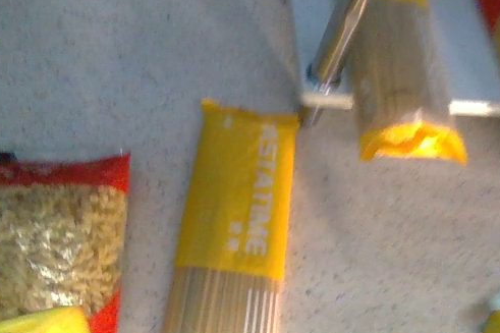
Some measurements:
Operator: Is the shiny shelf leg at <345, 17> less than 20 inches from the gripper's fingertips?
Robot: Yes.
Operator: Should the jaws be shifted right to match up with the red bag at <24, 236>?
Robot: No.
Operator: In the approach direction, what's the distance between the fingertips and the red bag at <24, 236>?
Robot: 136 millimeters.
